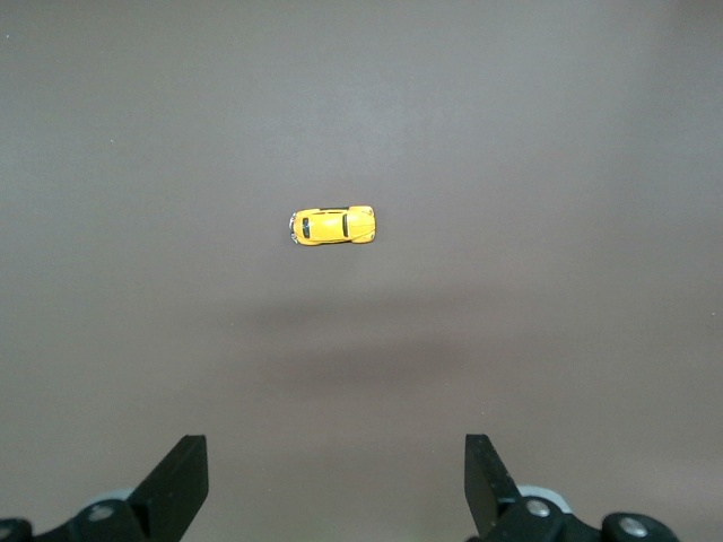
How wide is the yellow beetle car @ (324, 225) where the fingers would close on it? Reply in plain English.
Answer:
The real width of the yellow beetle car @ (324, 225) is roughly 5 centimeters.
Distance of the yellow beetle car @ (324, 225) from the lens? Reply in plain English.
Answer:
The yellow beetle car @ (324, 225) lies at roughly 55 centimeters from the camera.
